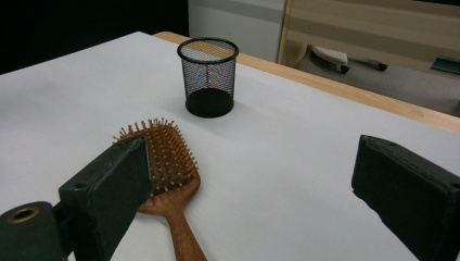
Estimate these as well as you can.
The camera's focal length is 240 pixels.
- If a cord tied at the lens exactly reached the handle, would it be too short for the cup?
= yes
- With y measured upward from the image's bottom edge, is the y of the cup greater than the y of the handle?
= yes
- Should the photographer's focus distance for the cup be set farther or nearer compared with that for the handle?
= farther
